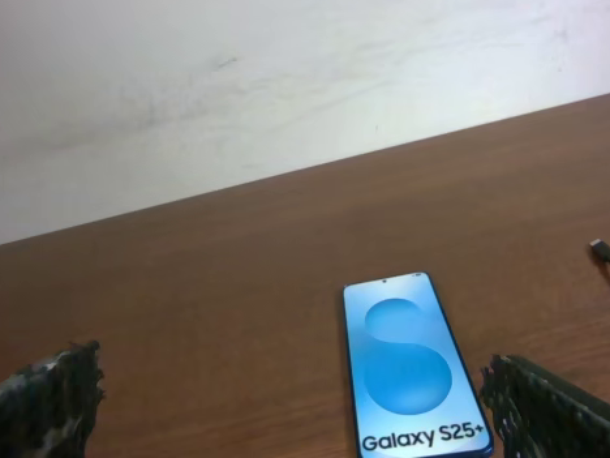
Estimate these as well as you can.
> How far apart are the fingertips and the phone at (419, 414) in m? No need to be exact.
About 0.19 m.
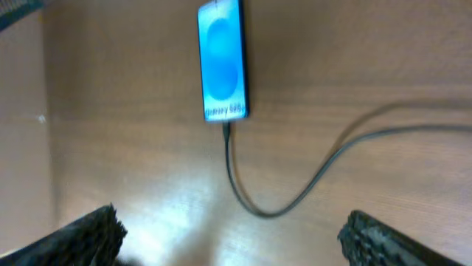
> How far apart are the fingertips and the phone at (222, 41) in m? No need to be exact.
About 0.27 m.
